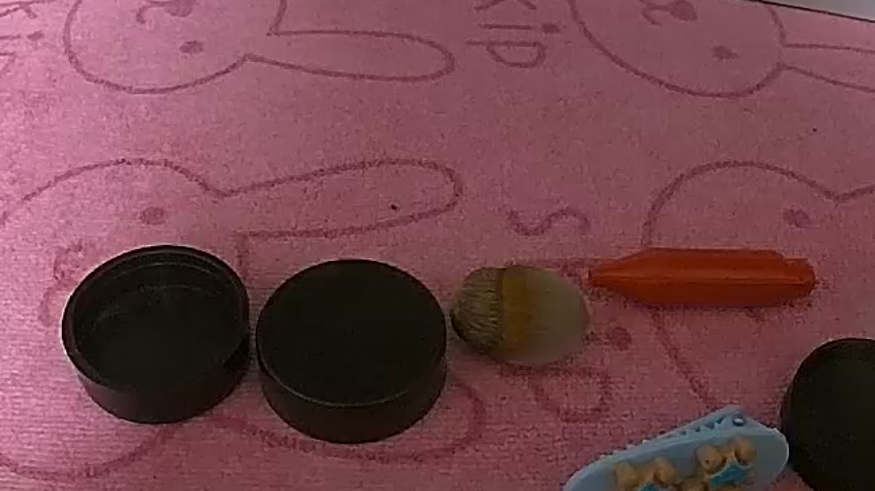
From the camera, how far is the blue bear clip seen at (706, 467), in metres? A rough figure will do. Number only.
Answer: 0.15
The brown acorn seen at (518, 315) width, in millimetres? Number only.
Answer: 25
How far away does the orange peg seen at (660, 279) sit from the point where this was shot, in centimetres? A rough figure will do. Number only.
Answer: 19
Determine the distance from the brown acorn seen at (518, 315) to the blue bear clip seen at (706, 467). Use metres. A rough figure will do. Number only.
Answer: 0.04
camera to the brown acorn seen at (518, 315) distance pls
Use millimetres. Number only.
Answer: 175
